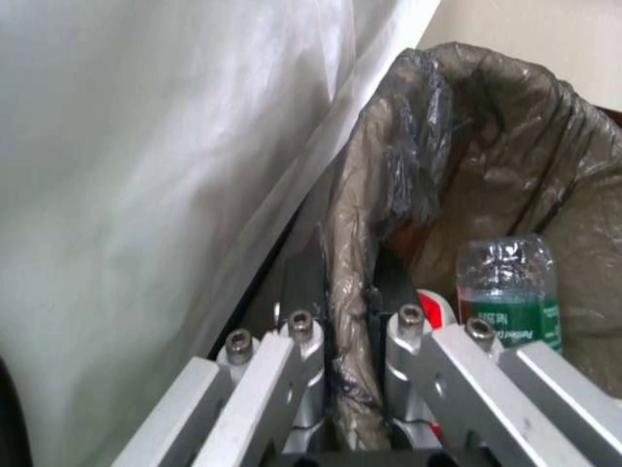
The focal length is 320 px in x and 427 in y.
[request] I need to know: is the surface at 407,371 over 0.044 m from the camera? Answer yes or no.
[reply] yes
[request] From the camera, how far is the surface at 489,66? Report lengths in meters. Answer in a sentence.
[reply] It's roughly 0.161 m from the lens.
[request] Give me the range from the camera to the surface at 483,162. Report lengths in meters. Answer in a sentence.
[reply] That's 0.203 m.
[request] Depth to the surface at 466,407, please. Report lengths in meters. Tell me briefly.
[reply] Roughly 0.074 m from the viewpoint.
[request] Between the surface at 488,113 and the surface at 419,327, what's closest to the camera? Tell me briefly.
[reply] The surface at 419,327.
